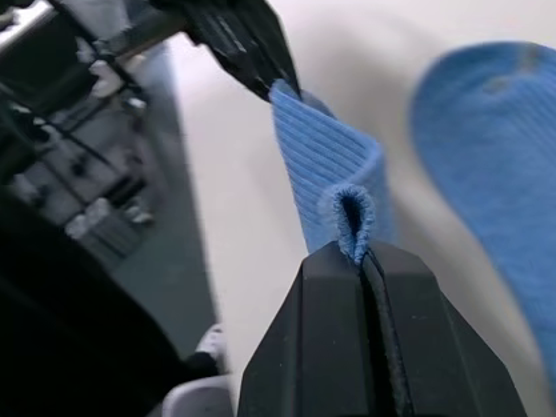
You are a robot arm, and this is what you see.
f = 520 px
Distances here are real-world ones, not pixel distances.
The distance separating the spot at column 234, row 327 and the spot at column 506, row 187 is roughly 13.5 cm.
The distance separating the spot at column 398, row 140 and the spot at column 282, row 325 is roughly 20.6 cm.
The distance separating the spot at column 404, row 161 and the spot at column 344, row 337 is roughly 19.5 cm.
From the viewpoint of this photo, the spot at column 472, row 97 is 24.2 cm away.
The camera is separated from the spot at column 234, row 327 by 24.5 cm.
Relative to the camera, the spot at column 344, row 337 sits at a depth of 6.4 cm.
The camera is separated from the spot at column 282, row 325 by 7.0 cm.
